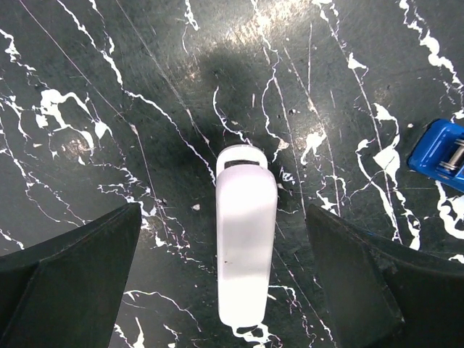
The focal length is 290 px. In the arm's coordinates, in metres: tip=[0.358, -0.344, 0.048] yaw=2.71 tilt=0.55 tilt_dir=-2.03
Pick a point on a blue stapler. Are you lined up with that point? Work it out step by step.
Blue stapler: pixel (437, 157)
Where the gripper would land: (223, 210)
Gap right in the picture ≈ 0.122 m
Gap up in the picture ≈ 0.025 m
Picture right, in the arm's axes = (cos(yaw), sin(yaw)) = (cos(2.71), sin(2.71)) = (-0.908, 0.418)
Picture up, in the arm's axes = (-sin(yaw), cos(yaw)) = (-0.418, -0.908)
Move = gap right × picture right + gap up × picture up = 0.122 × (-0.908, 0.418) + 0.025 × (-0.418, -0.908) = (-0.121, 0.028) m
New position = tip + move = (0.358, -0.344) + (-0.121, 0.028) = (0.237, -0.316) m
Distance to move = √((-0.121)² + 0.028²) = 0.124 m
Lined up (within 0.02 m)? 0.124 ≥ 0.02, so no
